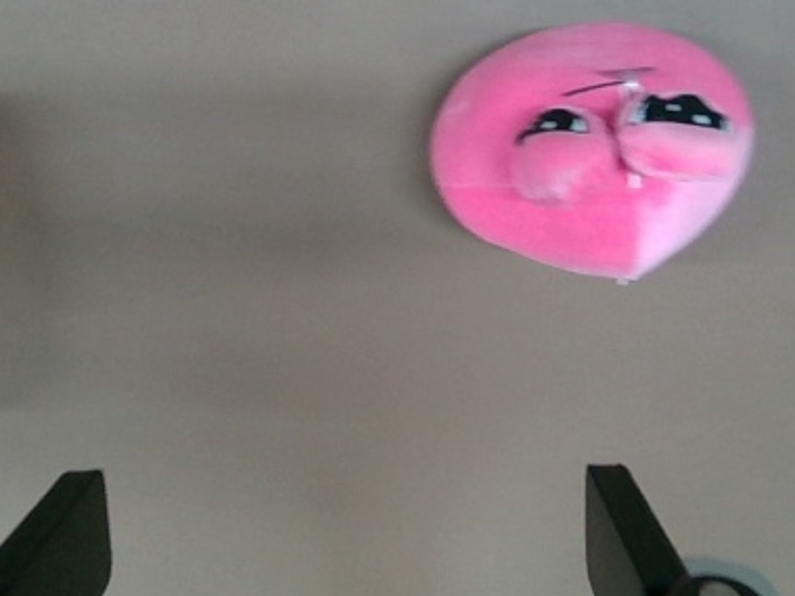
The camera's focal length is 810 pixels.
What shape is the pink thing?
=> It is roundish, tapering to a point on one side.
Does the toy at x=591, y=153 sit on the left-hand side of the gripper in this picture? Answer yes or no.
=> no
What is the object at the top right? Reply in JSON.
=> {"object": "pink plush toy with a face"}
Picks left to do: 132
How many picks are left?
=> 132 picks
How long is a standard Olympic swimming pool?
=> 50 metres
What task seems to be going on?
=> The open gripper seems to be getting ready to pick up an object from the surface.
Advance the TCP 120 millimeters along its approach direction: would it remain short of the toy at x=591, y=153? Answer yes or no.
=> yes
